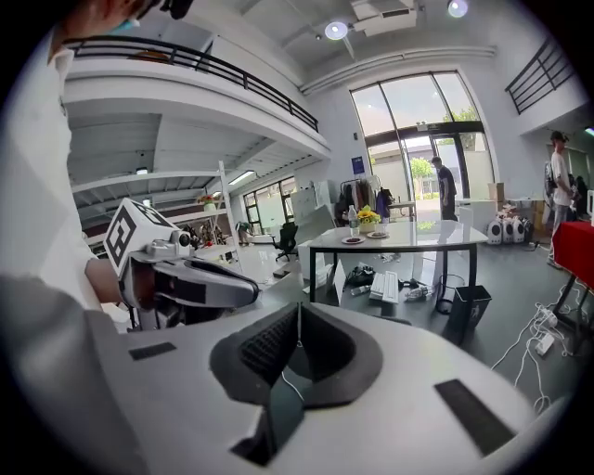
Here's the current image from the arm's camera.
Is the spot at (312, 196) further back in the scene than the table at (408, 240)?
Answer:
Yes.
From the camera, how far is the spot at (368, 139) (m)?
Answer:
Roughly 3.341 m.
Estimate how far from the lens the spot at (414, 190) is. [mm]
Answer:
Roughly 3072 mm.
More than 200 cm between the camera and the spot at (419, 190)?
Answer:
Yes.
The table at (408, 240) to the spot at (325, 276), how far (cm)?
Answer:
Roughly 121.2 cm.
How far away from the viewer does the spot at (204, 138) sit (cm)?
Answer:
Roughly 194.9 cm.
